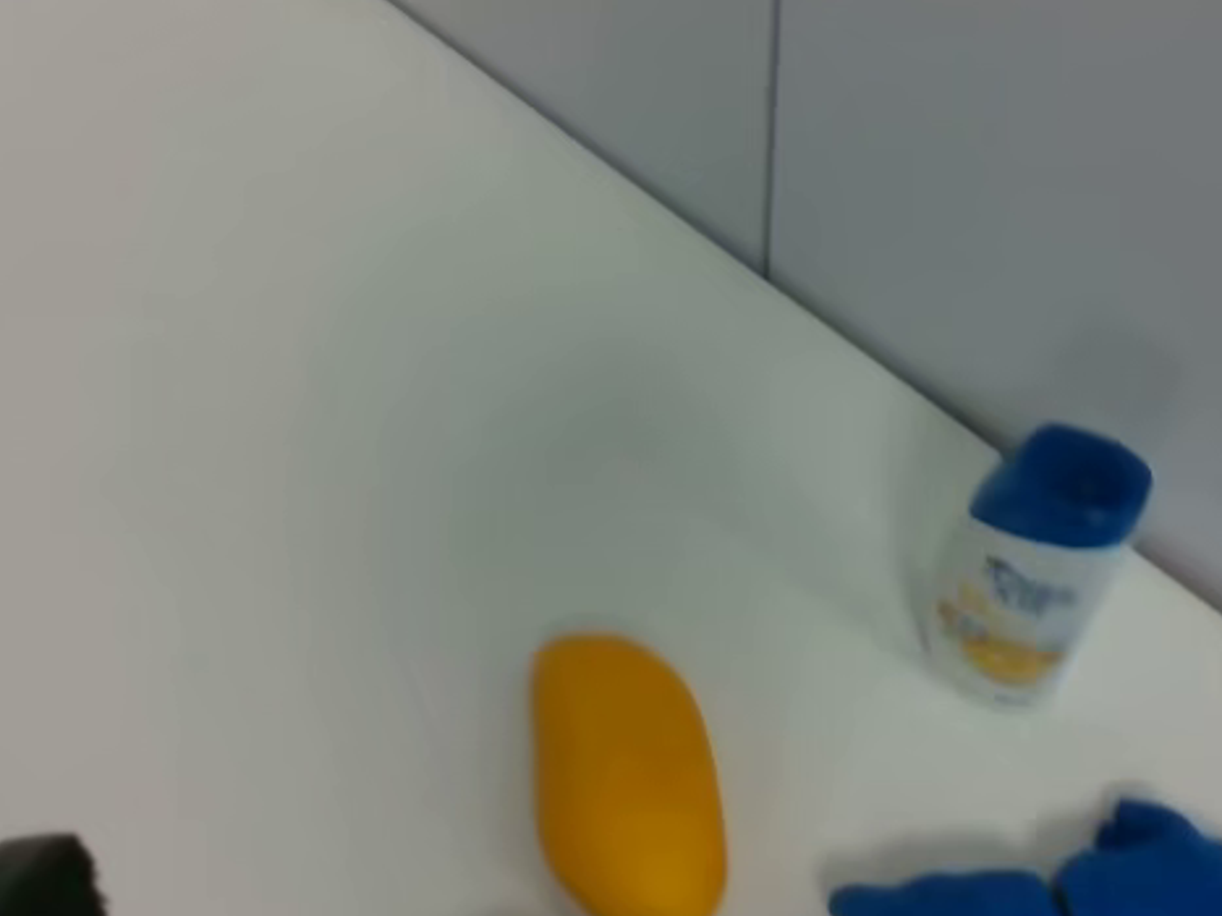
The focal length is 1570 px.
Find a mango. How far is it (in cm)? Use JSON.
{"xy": [624, 762], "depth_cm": 51.9}
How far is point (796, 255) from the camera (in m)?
0.688
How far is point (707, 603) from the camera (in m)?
0.626
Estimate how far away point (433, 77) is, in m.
0.779
